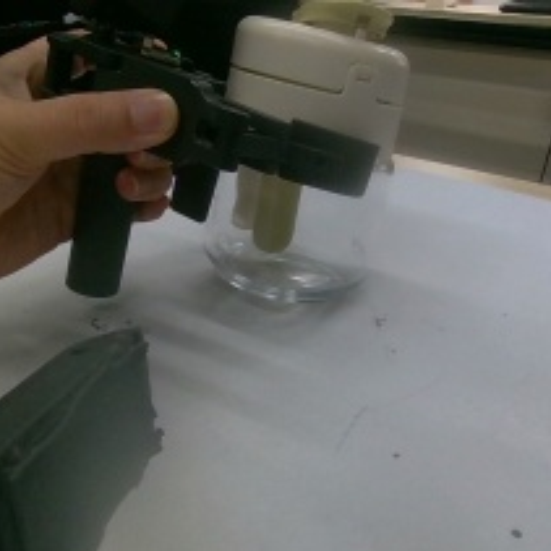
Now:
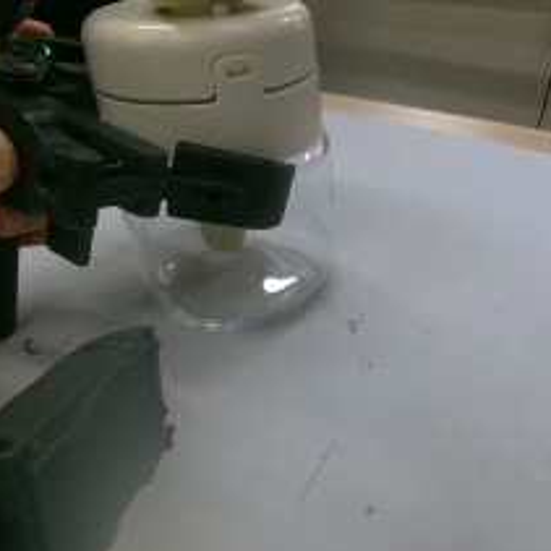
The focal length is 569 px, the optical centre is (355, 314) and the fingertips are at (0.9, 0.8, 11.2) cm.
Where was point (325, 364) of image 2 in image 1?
[355, 348]
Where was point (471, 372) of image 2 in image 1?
[480, 361]
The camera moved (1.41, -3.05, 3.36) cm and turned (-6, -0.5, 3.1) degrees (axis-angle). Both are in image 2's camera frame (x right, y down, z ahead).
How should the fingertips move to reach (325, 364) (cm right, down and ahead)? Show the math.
In image 1: (355, 348)
Lens distortion: small
Corrected for the turn = (355, 348) rotated by (6, 0.5, -3.1) degrees = (360, 288)
Shift in y = 288 - 364 = -76 px
Pixels from centre = 288 - 314 = -26 px
Depth = (focal length * move down - pixels from centre * move ahead) / shift = (569 * (-3.05) - (-26) * 3.36) / (-76) = (-1735.45 - (-87.36)) / (-76) = -1648.09 / (-76) = 21.7 cm
Right of the camera = (x - centre x) * depth / focal length = (325 - 355) * 21.7 / 569 = -1.1 cm
Down from the camera = (y - centre y) * depth / focal length = (364 - 314) * 21.7 / 569 = 1.9 cm
Offset = (right, down, depth) - fingertips = (-1.1, 1.9, 21.7) - (0.9, 0.8, 11.2) = (-2.0, 1.1, 10.5) cm
Would closing now pinch that exact spot? no
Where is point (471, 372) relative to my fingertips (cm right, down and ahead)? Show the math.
In image 1: (480, 361)
Lens distortion: small
Corrected for the turn = (480, 361) rotated by (6, 0.5, -3.1) degrees = (486, 294)
Shift in y = 294 - 372 = -78 px
Pixels from centre = 294 - 314 = -20 px
Depth = (focal length * move down - pixels from centre * move ahead) / shift = (569 * (-3.05) - (-20) * 3.36) / (-78) = (-1735.45 - (-67.2)) / (-78) = -1668.25 / (-78) = 21.4 cm
Right of the camera = (x - centre x) * depth / focal length = (471 - 355) * 21.4 / 569 = 4.4 cm
Down from the camera = (y - centre y) * depth / focal length = (372 - 314) * 21.4 / 569 = 2.2 cm
Offset = (right, down, depth) - fingertips = (4.4, 2.2, 21.4) - (0.9, 0.8, 11.2) = (3.5, 1.4, 10.2) cm
Would closing now pinch that exact spot? no
